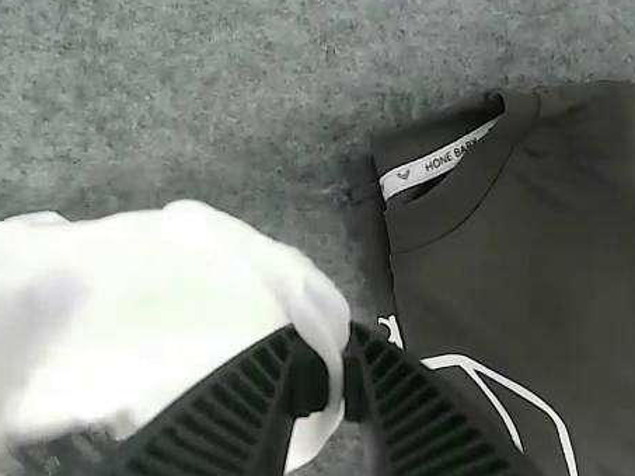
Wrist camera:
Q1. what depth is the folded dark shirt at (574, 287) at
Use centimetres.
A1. Depth: 25.8 cm.

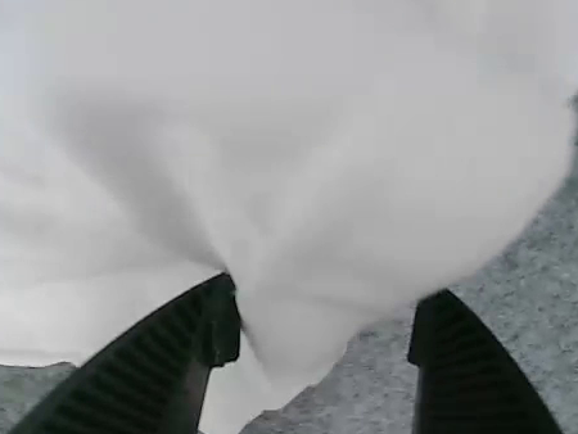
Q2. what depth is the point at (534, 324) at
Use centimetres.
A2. Depth: 17.5 cm.

